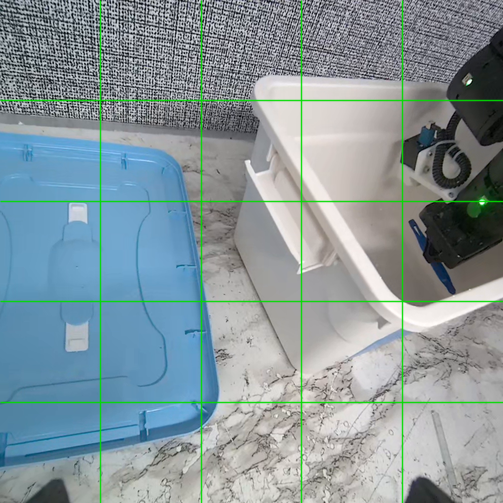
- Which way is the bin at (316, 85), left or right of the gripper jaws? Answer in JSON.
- {"result": "right"}
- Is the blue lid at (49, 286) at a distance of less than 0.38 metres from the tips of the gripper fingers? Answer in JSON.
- {"result": true}
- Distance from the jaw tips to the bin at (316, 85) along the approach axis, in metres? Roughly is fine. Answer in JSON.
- {"result_m": 0.30}
